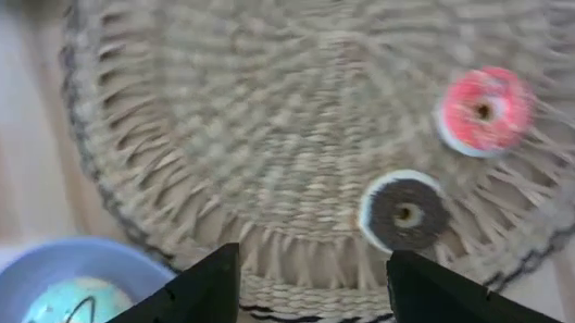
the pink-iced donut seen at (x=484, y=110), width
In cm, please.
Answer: 4.6 cm.
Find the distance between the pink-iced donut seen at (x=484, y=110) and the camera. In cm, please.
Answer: 19.2 cm.
